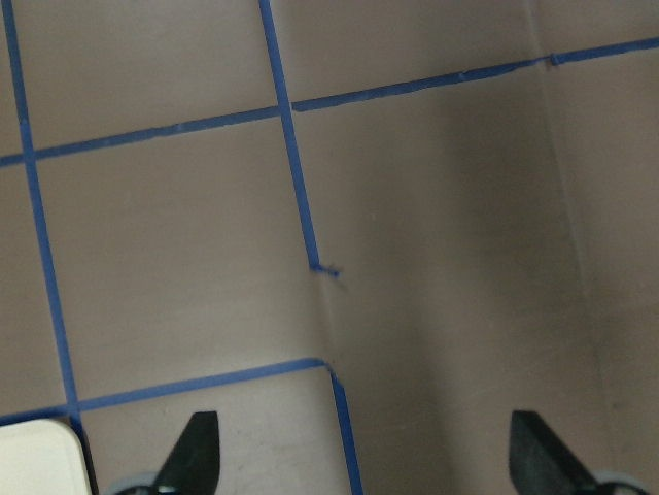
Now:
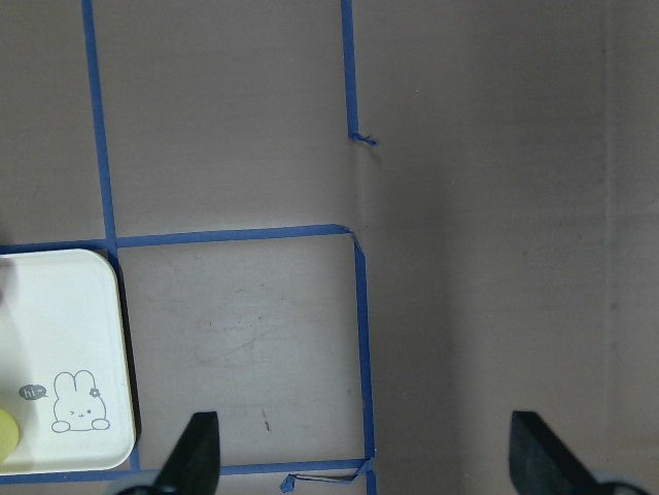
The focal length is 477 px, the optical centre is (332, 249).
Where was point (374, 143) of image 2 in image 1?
[337, 273]
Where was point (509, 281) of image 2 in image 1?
[499, 395]
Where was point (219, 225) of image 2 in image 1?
[186, 374]
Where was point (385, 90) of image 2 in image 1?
[342, 216]
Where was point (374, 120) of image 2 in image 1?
[334, 246]
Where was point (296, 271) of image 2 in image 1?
[272, 414]
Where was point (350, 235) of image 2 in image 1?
[325, 367]
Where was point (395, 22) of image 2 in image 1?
[343, 149]
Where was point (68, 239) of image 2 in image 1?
[27, 409]
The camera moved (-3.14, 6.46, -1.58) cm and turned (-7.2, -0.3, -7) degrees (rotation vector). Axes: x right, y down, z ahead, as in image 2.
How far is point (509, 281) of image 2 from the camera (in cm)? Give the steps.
Match in image 1: (499, 395)
Lens distortion: small
Corrected for the turn = (499, 395) rotated by (7.2, 0.3, 7) degrees = (482, 350)
Shift in y = 350 - 281 = 69 px
Pixels from centre = 350 - 249 = 101 px
Depth = (focal length * move down - pixels from centre * move ahead) / shift = (477 * 6.46 - 101 * (-1.58)) / 69 = (3081.42 - (-159.58)) / 69 = 3241 / 69 = 47.0 cm
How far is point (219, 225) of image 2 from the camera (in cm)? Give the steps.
Match in image 1: (186, 374)
Lens distortion: small
Corrected for the turn = (186, 374) rotated by (7.2, 0.3, 7) degrees = (182, 294)
Shift in y = 294 - 225 = 69 px
Pixels from centre = 294 - 249 = 45 px
Depth = (focal length * move down - pixels from centre * move ahead) / shift = (477 * 6.46 - 45 * (-1.58)) / 69 = (3081.42 - (-71.1)) / 69 = 3152.52 / 69 = 45.7 cm
